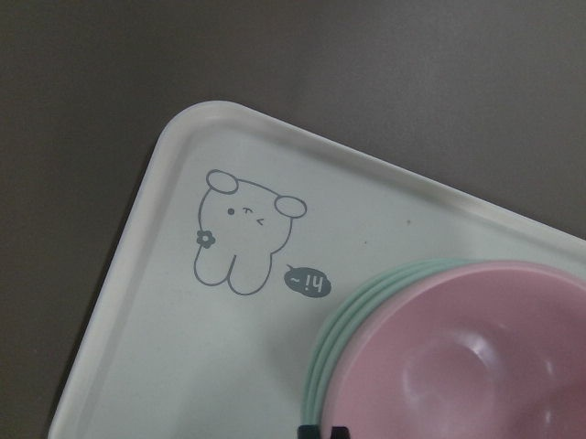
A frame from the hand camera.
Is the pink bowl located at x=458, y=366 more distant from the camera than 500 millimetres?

No.

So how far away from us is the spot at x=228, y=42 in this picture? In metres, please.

Roughly 0.242 metres.

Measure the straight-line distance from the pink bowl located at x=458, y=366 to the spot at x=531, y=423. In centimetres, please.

Roughly 4.0 centimetres.

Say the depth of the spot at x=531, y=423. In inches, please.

Roughly 7.7 inches.

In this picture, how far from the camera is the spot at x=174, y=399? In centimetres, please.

Roughly 22.4 centimetres.

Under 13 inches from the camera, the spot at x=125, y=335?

Yes.

